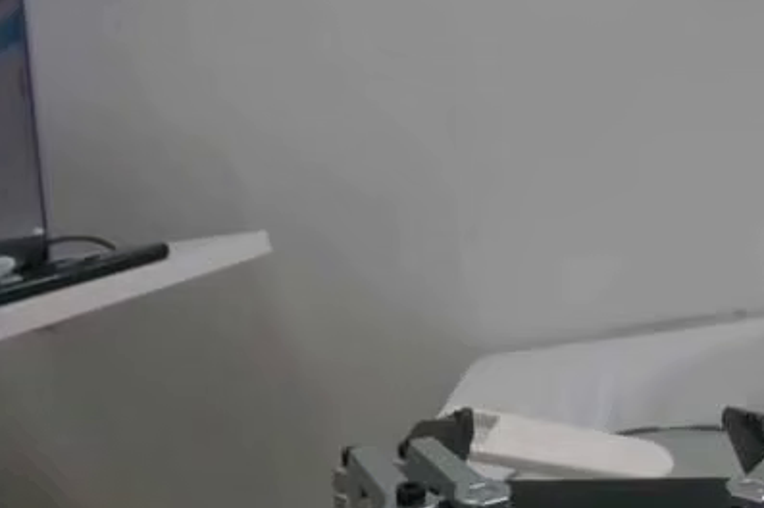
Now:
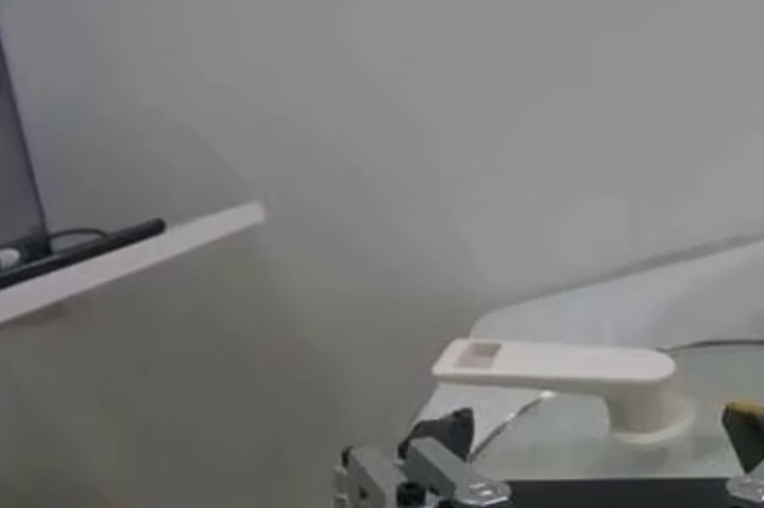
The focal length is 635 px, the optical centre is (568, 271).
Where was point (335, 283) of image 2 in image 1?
[331, 311]
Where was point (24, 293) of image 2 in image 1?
[20, 312]
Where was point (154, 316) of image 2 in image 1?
[144, 322]
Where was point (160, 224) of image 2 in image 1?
[164, 249]
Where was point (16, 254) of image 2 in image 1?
[11, 263]
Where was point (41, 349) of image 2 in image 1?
[23, 342]
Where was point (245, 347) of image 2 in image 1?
[231, 364]
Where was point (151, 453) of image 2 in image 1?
[121, 460]
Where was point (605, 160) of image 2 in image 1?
[616, 219]
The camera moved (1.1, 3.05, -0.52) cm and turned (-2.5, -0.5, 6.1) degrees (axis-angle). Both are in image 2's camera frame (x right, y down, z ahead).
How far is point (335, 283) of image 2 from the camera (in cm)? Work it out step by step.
Match in image 1: (331, 311)
Lens distortion: small
With the camera's turn undone = (331, 311) rotated by (2.5, 0.5, -6.1) degrees = (342, 308)
Shift in y = 308 - 283 = 25 px
Pixels from centre = 308 - 271 = 37 px
Depth = (focal length · move down - pixels from centre · move ahead) / shift = (635 · 3.05 - 37 · (-0.52)) / 25 = (1936.75 - (-19.24)) / 25 = 1955.99 / 25 = 78.2 cm
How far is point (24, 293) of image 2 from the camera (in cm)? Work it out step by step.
Match in image 1: (20, 312)
Lens distortion: too large to triangulate
Depth by eye ≈ 38.1 cm
